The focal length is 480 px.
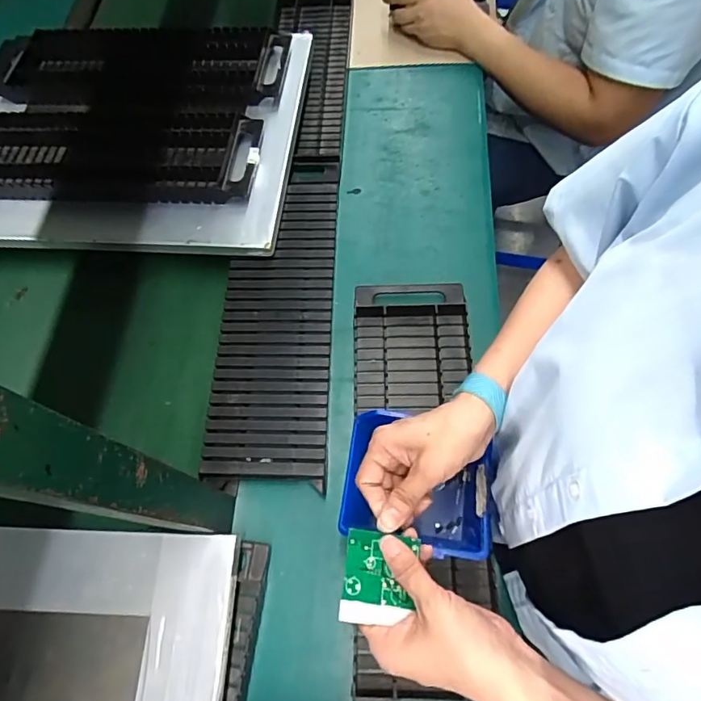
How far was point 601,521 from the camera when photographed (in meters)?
0.23

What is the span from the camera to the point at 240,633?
48.6cm

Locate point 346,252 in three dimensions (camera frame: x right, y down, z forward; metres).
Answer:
(-0.006, -0.137, 0.668)

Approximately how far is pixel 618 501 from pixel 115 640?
45.8cm

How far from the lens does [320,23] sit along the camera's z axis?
874 mm

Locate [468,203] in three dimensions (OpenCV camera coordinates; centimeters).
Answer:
(17.0, -21.4, 69.5)

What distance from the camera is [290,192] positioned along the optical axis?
2.207 feet

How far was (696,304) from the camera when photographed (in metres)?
0.21

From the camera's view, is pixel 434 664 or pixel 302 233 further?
pixel 302 233

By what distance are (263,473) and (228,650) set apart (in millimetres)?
161

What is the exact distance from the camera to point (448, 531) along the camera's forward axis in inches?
19.08

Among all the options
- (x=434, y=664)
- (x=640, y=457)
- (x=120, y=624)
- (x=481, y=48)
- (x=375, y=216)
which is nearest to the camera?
(x=640, y=457)

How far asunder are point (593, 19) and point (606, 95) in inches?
4.18

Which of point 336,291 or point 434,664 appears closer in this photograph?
point 434,664

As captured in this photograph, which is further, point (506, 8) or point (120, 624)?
point (506, 8)

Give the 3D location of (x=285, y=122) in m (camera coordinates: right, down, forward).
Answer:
(-0.098, -0.345, 0.717)

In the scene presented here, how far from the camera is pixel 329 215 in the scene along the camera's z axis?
654mm

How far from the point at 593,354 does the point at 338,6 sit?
90.9cm

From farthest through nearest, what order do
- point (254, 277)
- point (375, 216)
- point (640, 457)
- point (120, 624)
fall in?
point (375, 216) > point (254, 277) > point (120, 624) > point (640, 457)

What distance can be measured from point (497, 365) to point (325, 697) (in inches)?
13.95

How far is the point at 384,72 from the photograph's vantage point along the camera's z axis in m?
0.81

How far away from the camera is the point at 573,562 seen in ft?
0.81

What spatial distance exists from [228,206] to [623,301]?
0.52m
